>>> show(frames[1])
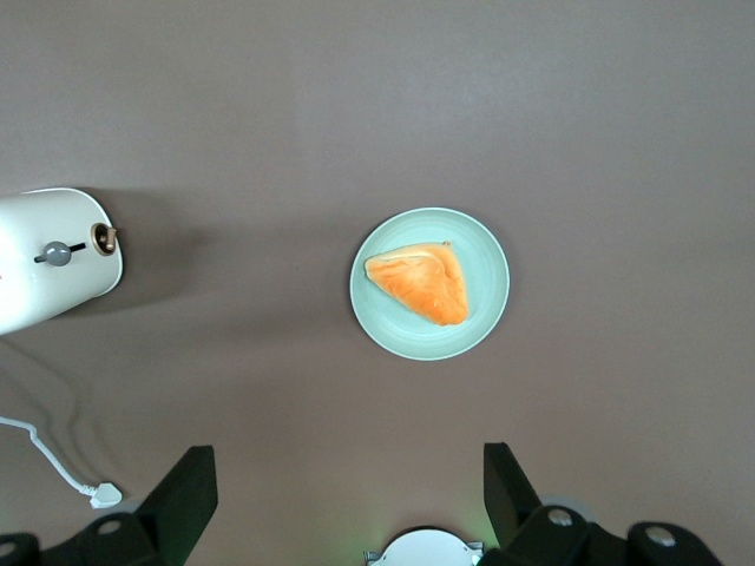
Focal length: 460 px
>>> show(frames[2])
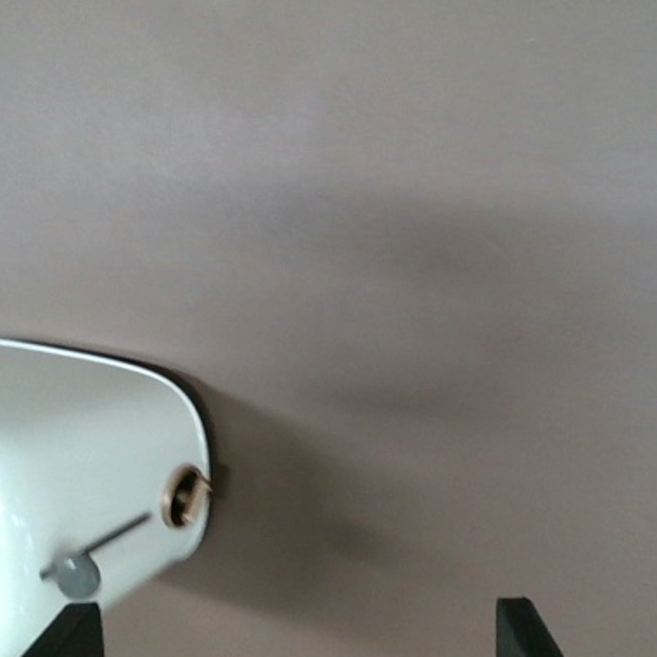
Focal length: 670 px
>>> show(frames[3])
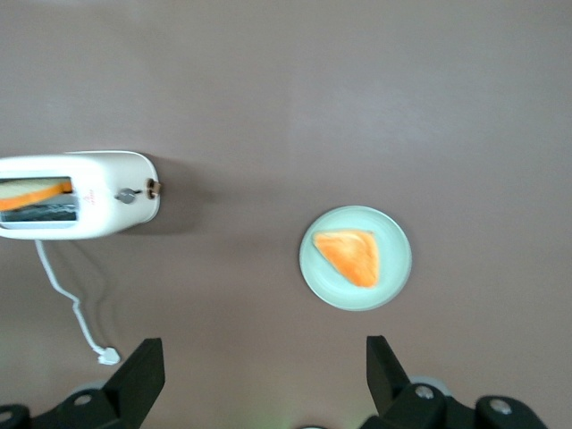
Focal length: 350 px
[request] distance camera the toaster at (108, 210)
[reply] approximately 51.3 centimeters
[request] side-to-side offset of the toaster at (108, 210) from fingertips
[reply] 26.4 centimeters to the left
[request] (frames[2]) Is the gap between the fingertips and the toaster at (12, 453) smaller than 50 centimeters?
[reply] yes
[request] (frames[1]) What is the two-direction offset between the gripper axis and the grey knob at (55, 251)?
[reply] 30.3 centimeters to the left, then 4.8 centimeters up
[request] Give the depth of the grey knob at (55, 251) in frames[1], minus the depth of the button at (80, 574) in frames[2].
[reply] 11.8 centimeters
